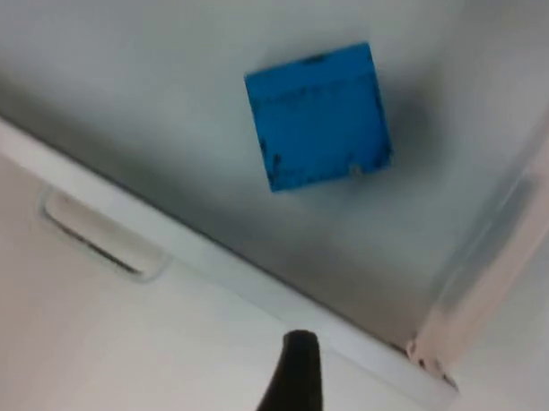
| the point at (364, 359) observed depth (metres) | 0.225 |
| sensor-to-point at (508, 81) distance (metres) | 0.277 |
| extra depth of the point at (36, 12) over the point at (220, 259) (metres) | 0.061 |
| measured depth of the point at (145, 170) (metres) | 0.279 |
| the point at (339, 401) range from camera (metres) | 0.265 |
